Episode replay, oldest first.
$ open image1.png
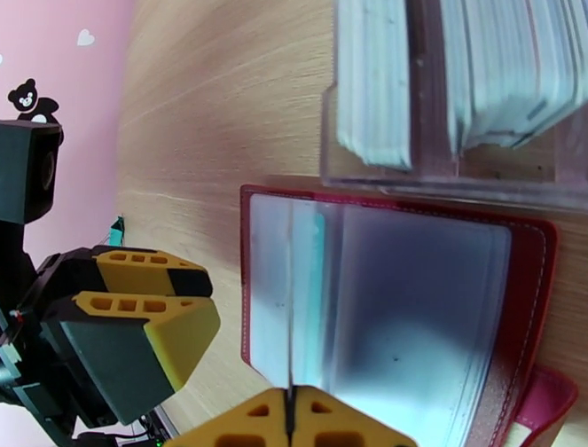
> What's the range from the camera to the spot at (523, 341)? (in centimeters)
8.4 centimetres
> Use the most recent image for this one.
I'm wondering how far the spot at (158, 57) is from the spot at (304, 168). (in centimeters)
29.4 centimetres
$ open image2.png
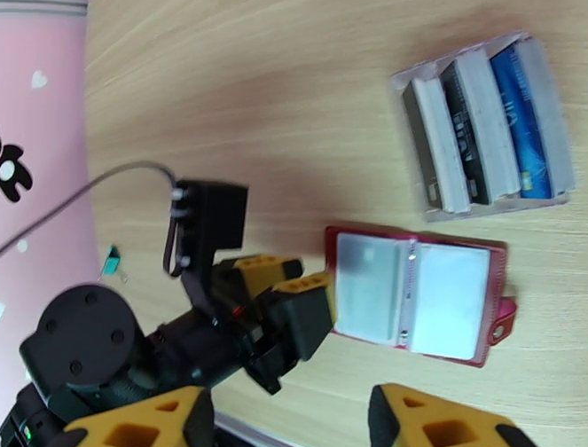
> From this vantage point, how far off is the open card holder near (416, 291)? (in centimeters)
28.8 centimetres
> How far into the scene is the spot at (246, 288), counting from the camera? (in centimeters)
29.4 centimetres
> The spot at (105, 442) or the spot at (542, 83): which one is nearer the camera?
the spot at (105, 442)
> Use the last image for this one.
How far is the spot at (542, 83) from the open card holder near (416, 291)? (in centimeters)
19.0 centimetres
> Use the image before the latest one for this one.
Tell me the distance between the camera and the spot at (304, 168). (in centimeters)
16.9 centimetres
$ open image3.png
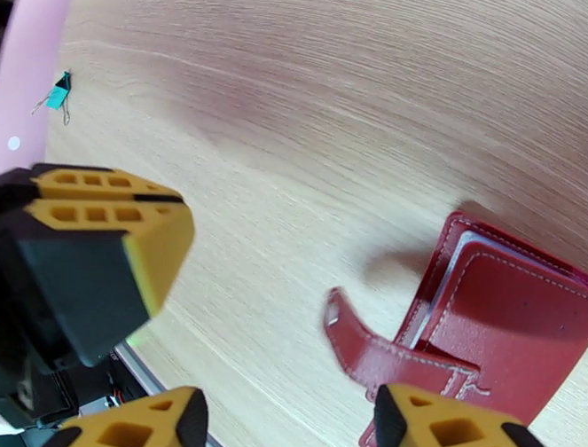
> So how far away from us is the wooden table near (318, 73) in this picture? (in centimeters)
16.7 centimetres
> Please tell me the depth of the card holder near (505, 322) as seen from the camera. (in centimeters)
10.9 centimetres
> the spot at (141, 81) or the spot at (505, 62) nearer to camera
the spot at (505, 62)
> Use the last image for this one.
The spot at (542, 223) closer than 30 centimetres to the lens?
yes
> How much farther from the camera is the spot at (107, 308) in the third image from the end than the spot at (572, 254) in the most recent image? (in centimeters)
2.5 centimetres
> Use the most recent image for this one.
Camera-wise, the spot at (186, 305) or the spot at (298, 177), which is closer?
the spot at (298, 177)
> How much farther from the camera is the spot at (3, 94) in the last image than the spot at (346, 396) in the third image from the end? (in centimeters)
23.6 centimetres
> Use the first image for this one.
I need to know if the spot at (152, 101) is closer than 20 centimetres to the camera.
no
